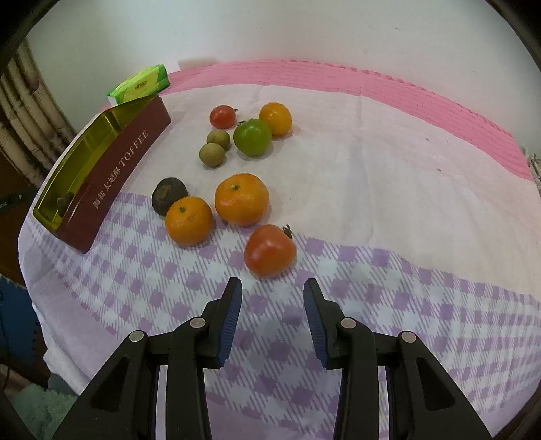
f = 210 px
which is tinier in reality, the orange fruit at (241,199) or the green fruit at (211,153)?
1: the orange fruit 2: the green fruit
2: the green fruit
Select farther or closer: relative to the camera, which way must the dark brown round fruit at (169,190) move to reach the green tissue pack?
1: closer 2: farther
2: farther
Using the green tissue pack as the anchor, say whether the orange fruit at (241,199) is right or left of it in the image.
1: right 2: left
1: right
The orange fruit at (241,199) is fixed in place. Closer to the camera or farther from it: which way does the green tissue pack have to go to reach it?
1: farther 2: closer
2: closer
In the wrist camera's frame, what's the left/right, up/down and forward/back translation from the green tissue pack at (151,80) to the green fruit at (211,153)?
1: 20 cm to the right / 25 cm down / 13 cm back 2: 20 cm to the left / 25 cm up / 13 cm back 3: 20 cm to the right / 25 cm up / 13 cm back 4: 20 cm to the left / 25 cm down / 13 cm back
1: 20 cm to the right / 25 cm down / 13 cm back
For the dark brown round fruit at (169,190) to end up horizontally centred in the image, which way sideways does it need to move?
1: right 2: left
1: right
